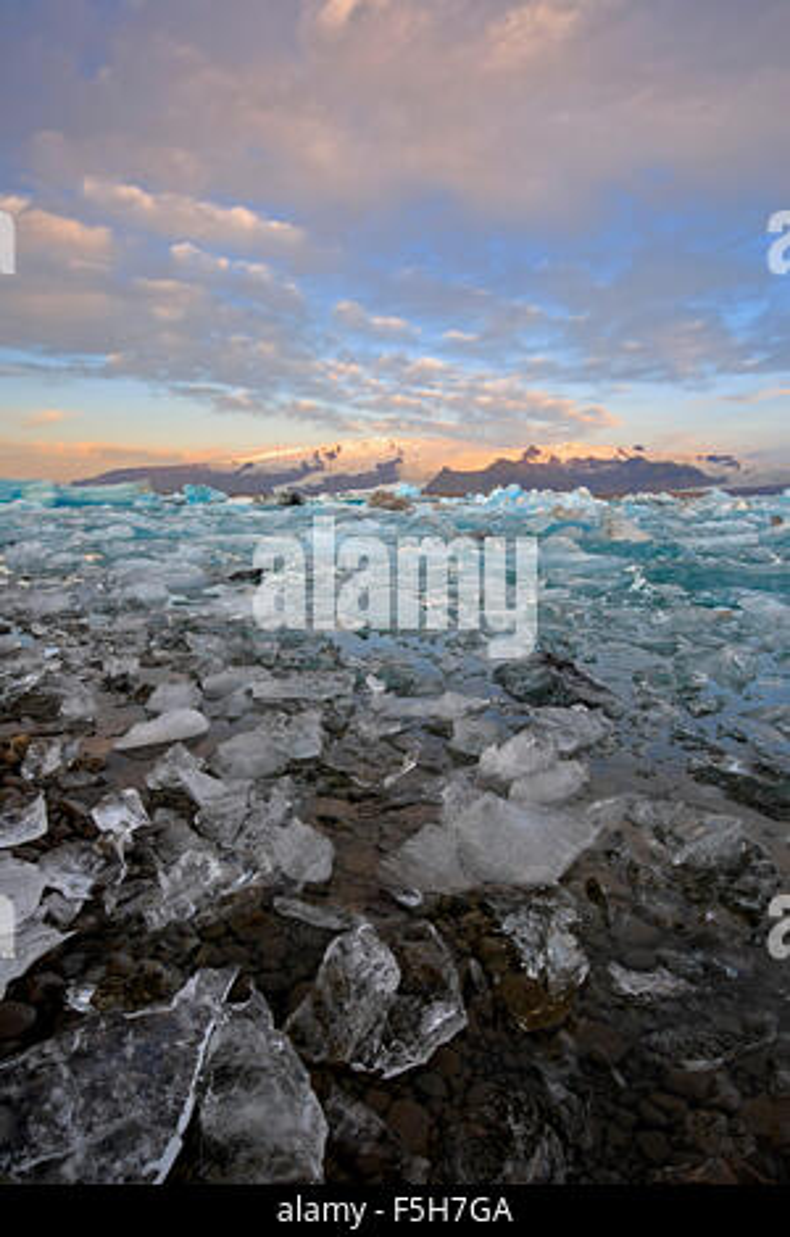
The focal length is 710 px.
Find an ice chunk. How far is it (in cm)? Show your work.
Position in the image: (493, 846)
Opposite edges: (383, 867), (599, 830)
Span in pixels = √((599 − 383)² + (867 − 830)²) = 219 px
Physical span ≈ 45.0 cm
Depth = focal length × physical span ÷ span in pixels = 710 × 45.0 ÷ 219 = 145.9 cm
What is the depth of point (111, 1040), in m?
1.022
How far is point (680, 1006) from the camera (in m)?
1.106
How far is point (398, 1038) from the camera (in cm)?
105.8
